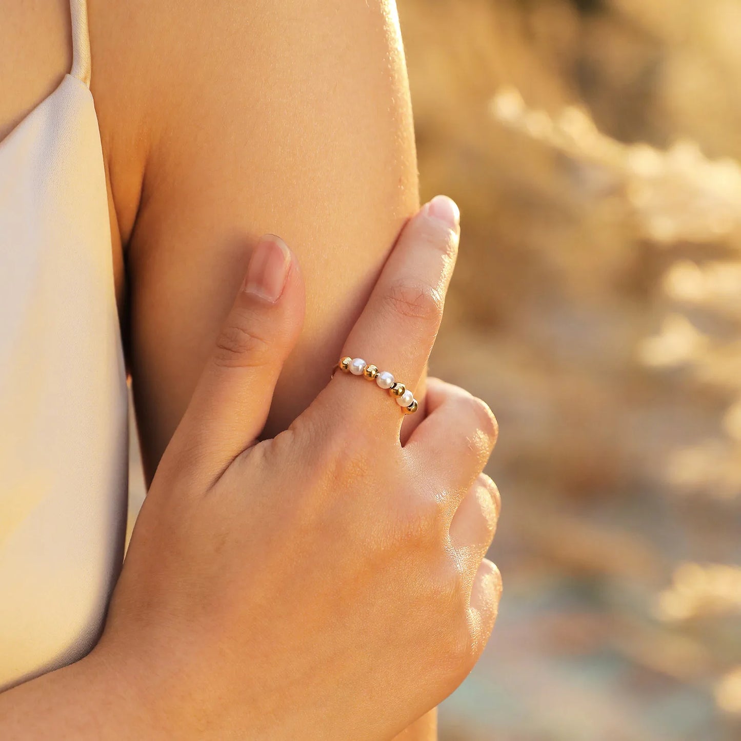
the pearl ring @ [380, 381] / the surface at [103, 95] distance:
92 millimeters
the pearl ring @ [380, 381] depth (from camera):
268 millimeters
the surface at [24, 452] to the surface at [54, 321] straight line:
30 millimeters
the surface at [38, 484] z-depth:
257 millimeters
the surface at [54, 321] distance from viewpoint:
259 millimeters
